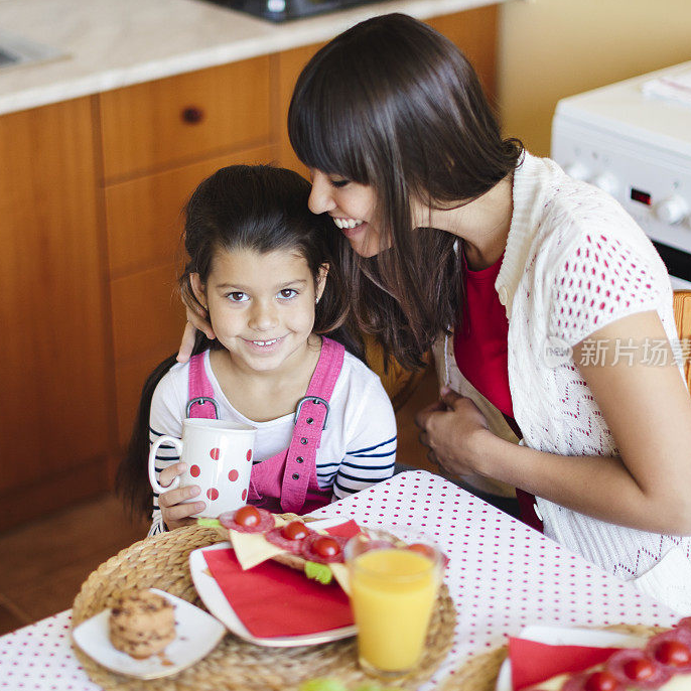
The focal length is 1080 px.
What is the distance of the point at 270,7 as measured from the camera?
2.36m

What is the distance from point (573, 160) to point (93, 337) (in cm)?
104

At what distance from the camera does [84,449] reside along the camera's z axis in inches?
93.8

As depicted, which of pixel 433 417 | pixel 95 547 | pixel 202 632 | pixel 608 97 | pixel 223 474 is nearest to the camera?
pixel 202 632

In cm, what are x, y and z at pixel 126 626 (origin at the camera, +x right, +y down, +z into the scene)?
(-19, 24, 93)

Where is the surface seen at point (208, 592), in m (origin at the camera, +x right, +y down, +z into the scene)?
(-0.13, 0.23, 1.02)

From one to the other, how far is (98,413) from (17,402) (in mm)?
192

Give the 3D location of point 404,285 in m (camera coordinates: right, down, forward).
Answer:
(0.08, -0.08, 1.40)

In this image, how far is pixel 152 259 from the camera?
2.28 metres

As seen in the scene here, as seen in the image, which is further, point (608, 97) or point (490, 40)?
point (490, 40)

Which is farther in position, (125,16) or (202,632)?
(125,16)

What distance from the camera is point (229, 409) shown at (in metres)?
1.46

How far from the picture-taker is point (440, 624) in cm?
99

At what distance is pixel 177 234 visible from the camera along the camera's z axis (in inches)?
88.6

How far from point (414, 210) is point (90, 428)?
1.30 m

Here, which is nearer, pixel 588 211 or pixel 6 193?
pixel 588 211

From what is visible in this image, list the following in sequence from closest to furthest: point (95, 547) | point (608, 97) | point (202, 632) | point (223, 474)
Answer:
1. point (202, 632)
2. point (223, 474)
3. point (608, 97)
4. point (95, 547)

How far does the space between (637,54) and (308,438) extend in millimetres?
1422

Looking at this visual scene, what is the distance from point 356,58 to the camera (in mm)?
1187

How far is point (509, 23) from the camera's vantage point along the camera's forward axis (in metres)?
2.67

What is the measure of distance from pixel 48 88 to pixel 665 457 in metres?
1.31

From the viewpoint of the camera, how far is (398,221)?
1.25 meters

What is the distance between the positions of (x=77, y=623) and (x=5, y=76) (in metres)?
1.29
